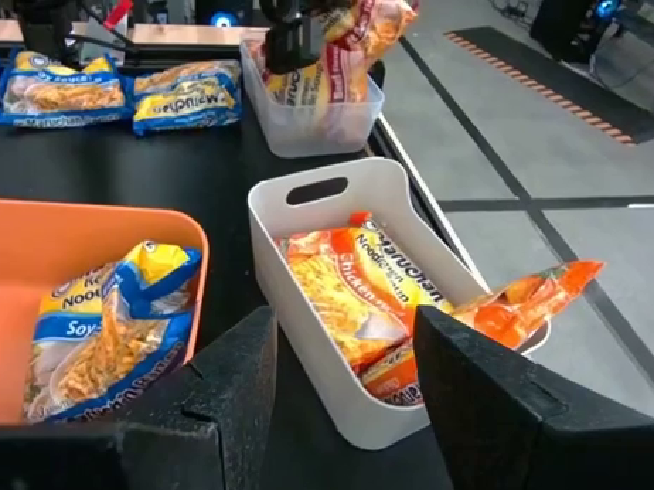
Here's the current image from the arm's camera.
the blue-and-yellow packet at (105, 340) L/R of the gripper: Left.
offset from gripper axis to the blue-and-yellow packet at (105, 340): 12 centimeters left / 8 centimeters down.
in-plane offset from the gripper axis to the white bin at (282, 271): 3 centimeters left / 6 centimeters down.
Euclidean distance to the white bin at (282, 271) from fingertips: 19 centimeters.
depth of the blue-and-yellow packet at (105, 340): 25 centimeters.
